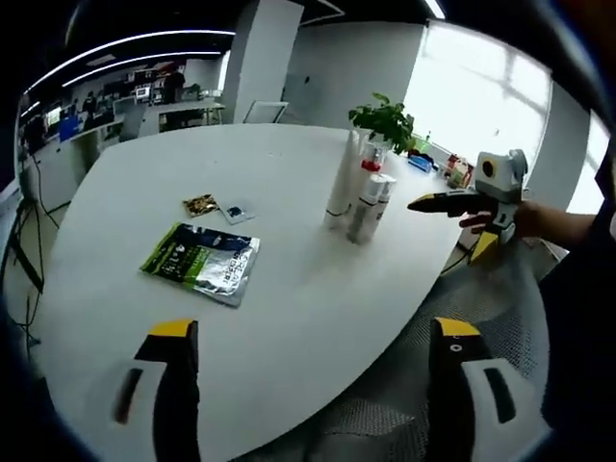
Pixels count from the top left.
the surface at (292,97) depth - 321.1 centimeters.
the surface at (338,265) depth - 31.1 centimeters.
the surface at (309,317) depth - 23.1 centimeters.
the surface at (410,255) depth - 37.0 centimeters.
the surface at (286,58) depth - 220.8 centimeters.
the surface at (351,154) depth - 28.9 centimeters.
